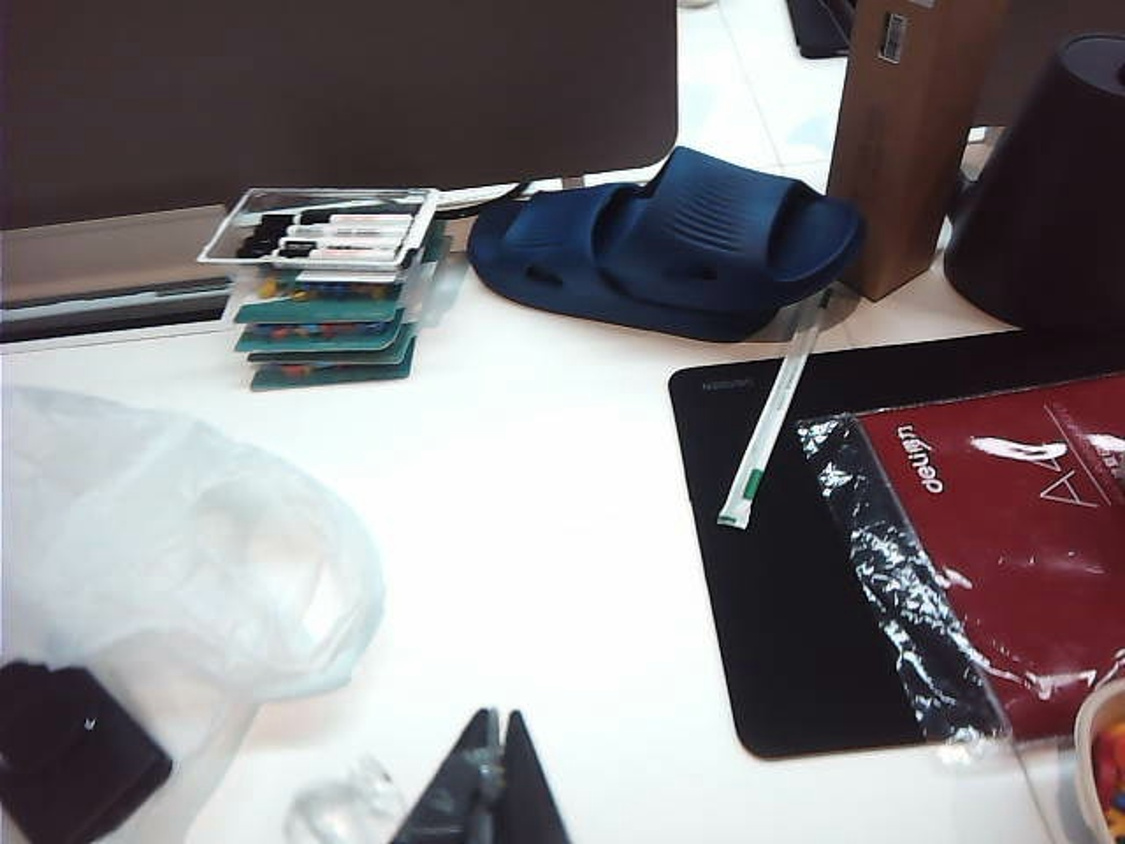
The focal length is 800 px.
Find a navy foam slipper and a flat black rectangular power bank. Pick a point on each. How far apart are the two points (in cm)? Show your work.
Navy foam slipper: pixel (675, 240), depth ≈ 57.0 cm
Flat black rectangular power bank: pixel (69, 746), depth ≈ 43.8 cm
Offset in the image plane ≈ 46.5 cm
Depth offset = 57.0 − 43.8 = 13.2 cm
Distance = √(offset in the image plane² + depth offset²) = √(46.5² + 13.2²) = 48.3 cm
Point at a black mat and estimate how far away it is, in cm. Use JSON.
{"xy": [800, 579], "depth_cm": 47.3}
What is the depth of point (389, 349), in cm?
63.1
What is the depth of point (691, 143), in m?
0.815
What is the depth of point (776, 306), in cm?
57.7
